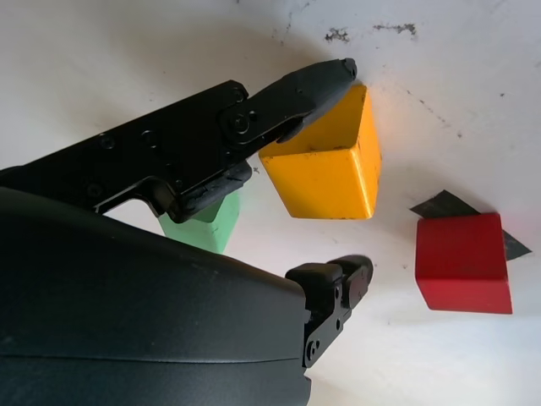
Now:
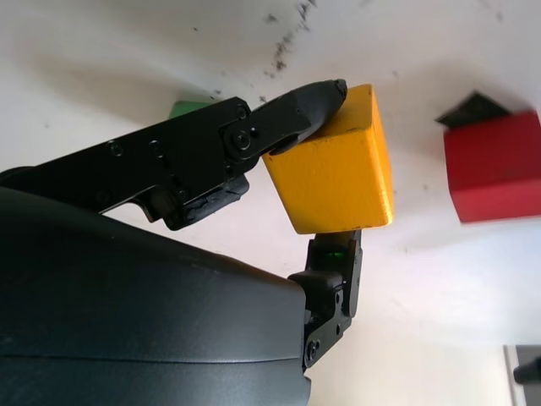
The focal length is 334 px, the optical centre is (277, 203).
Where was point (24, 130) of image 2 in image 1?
hidden
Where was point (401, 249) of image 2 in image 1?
[383, 321]
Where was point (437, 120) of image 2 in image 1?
[412, 210]
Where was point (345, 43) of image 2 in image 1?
hidden
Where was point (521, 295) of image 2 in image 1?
[505, 385]
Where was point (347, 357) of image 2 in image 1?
out of view
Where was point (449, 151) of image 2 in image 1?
[421, 240]
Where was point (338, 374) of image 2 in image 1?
out of view
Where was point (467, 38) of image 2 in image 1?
[436, 148]
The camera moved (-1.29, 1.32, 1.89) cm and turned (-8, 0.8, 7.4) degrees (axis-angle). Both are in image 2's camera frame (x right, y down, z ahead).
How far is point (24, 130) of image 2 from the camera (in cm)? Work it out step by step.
In image 1: hidden, so can't triangulate
Depth by eye: about 29.2 cm
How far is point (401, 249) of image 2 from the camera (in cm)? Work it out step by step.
In image 1: (383, 321)
Lens distortion: small
With the camera's turn undone = (383, 321) rotated by (8, -0.8, -7.4) degrees = (385, 257)
Shift in x = 385 - 401 = -16 px
Pixels from centre = 385 - 277 = 108 px
Depth = (focal length * move right - pixels from centre * move ahead) / shift = (334 * (-1.29) - 108 * 1.89) / (-16) = (-430.86 - 204.12) / (-16) = -634.98 / (-16) = 39.7 cm
